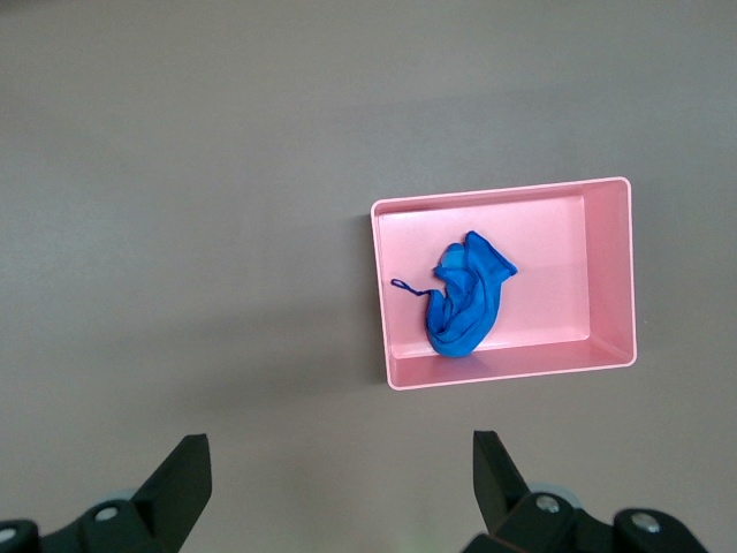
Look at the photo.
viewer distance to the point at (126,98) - 0.625 m.
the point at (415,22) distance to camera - 0.614 m.
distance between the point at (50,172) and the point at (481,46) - 0.642 m.
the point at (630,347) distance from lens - 0.574 m.
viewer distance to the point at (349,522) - 0.708 m.
